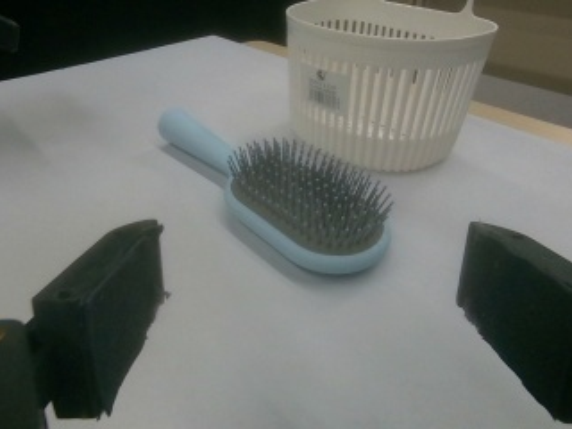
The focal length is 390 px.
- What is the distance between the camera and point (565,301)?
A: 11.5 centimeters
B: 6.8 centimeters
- B
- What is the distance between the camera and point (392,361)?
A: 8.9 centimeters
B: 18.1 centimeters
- B
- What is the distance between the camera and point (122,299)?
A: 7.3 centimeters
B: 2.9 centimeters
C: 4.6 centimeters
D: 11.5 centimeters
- A
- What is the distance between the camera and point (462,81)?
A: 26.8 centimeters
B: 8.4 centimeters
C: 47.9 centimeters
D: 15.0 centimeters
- A
